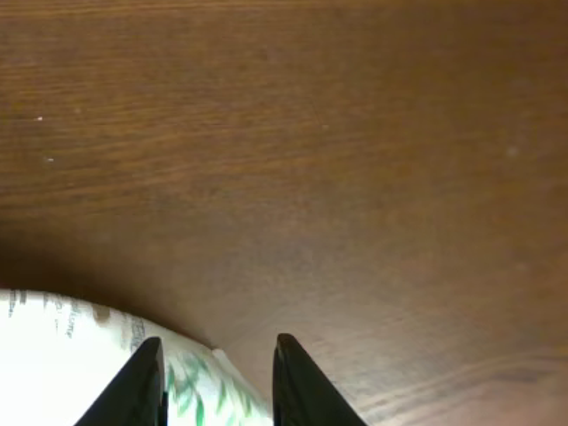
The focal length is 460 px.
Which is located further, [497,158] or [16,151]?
[497,158]

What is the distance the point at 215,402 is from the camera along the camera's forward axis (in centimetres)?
19.8

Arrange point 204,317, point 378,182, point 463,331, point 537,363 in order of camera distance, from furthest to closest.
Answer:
1. point 537,363
2. point 463,331
3. point 378,182
4. point 204,317

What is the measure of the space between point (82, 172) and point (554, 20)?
37.4cm

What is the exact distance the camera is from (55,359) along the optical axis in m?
0.168

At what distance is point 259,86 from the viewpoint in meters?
0.273

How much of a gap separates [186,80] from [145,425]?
0.698ft

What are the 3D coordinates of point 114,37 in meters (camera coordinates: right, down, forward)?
(-0.093, -0.096, 0.237)

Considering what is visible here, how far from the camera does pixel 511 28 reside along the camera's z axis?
1.183 feet

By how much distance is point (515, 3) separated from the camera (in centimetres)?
36.3

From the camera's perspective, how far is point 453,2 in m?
0.338

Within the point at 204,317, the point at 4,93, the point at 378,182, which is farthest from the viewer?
the point at 378,182

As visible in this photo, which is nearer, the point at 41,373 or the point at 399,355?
the point at 41,373

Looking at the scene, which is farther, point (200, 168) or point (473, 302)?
point (473, 302)

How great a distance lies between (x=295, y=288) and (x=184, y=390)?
10.7cm

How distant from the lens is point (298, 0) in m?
0.285

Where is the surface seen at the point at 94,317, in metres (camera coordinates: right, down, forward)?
(-0.079, 0.044, 0.183)

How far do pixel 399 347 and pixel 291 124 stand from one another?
0.161 m

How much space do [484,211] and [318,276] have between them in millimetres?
140

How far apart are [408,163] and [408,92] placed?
0.160 ft

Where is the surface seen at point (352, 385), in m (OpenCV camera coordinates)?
(0.041, 0.108, 0.296)

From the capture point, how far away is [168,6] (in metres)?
0.250

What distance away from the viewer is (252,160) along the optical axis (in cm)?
27.0
